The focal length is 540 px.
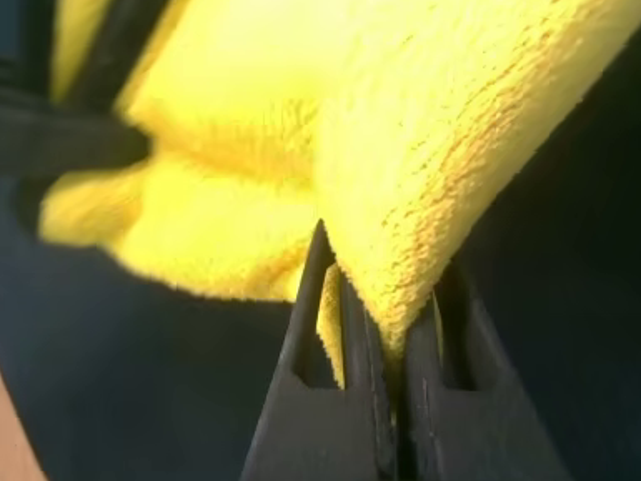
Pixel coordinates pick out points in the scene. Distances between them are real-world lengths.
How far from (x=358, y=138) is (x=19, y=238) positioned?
0.363 m

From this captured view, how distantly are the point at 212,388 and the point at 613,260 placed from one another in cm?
18.3

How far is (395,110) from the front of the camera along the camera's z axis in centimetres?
8.8

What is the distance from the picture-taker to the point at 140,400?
289 mm

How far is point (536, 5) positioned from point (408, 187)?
3.1cm

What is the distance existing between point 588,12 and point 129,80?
0.337 feet

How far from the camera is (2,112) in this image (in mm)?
125

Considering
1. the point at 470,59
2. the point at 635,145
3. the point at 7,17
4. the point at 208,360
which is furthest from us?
the point at 7,17

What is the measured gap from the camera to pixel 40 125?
128 mm

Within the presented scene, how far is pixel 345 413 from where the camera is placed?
0.247ft

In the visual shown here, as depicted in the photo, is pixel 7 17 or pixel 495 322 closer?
pixel 495 322

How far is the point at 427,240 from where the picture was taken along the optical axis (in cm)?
8.5

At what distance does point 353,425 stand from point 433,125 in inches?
1.80

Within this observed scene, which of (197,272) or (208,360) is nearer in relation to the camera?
(197,272)

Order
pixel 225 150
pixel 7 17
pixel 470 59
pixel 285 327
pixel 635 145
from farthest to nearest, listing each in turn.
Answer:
1. pixel 7 17
2. pixel 285 327
3. pixel 635 145
4. pixel 225 150
5. pixel 470 59

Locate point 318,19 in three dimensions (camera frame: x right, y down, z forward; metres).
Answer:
(0.000, -0.043, 0.106)

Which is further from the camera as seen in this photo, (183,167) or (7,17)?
(7,17)

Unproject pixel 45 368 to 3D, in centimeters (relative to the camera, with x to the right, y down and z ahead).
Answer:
(-17.4, 8.1, 34.4)

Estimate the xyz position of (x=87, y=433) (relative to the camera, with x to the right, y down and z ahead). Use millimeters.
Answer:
(-134, 111, 312)

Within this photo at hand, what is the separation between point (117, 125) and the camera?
13.5 cm

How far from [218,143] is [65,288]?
253 millimetres

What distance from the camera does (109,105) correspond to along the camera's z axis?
0.445 ft

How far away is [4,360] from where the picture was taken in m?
0.375
